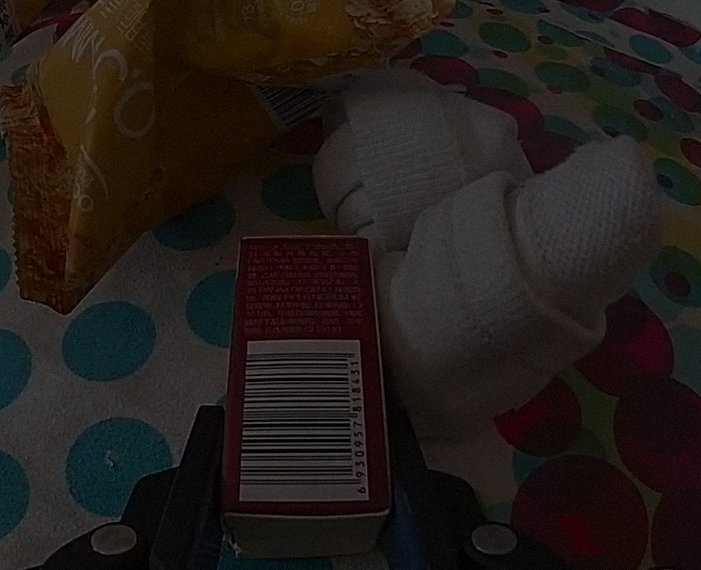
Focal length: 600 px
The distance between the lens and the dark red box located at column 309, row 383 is 10.6 centimetres.
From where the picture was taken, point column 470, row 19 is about 25.7 centimetres away.
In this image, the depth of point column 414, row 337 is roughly 11.3 centimetres.
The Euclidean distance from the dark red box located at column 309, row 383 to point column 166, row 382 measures 4.6 centimetres.
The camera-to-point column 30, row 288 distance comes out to 11.5 centimetres.
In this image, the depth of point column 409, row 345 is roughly 11.4 centimetres.
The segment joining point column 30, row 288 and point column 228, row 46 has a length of 6.9 centimetres.
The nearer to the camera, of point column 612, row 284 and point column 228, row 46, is point column 612, row 284.
